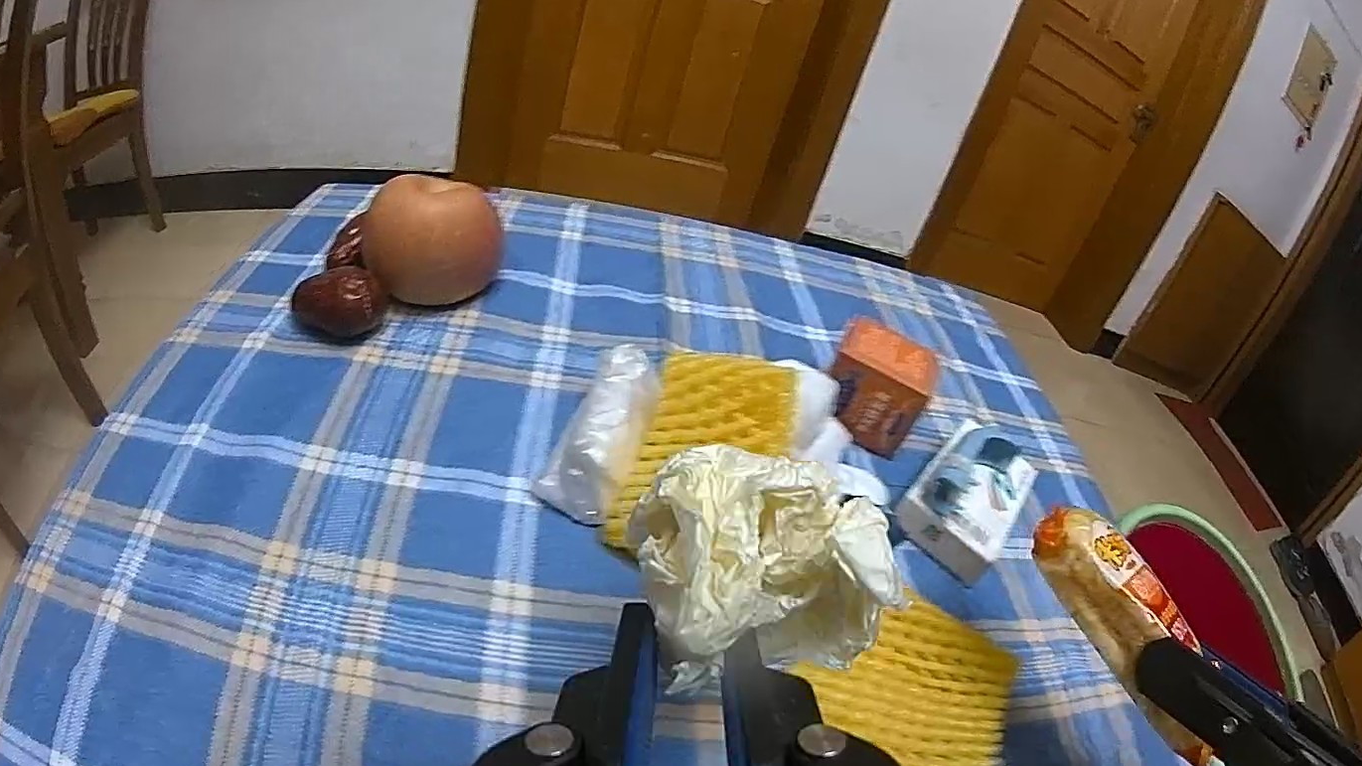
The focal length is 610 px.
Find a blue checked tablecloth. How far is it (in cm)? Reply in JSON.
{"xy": [207, 506], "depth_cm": 17.7}
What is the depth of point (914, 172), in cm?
152.0
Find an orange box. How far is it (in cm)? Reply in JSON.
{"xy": [887, 382], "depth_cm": 26.7}
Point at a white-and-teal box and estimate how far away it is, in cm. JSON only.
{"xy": [967, 496], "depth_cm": 25.9}
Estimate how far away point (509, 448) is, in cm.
23.7
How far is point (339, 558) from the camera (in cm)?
18.3
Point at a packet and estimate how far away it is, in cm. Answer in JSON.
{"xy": [1101, 595], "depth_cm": 15.1}
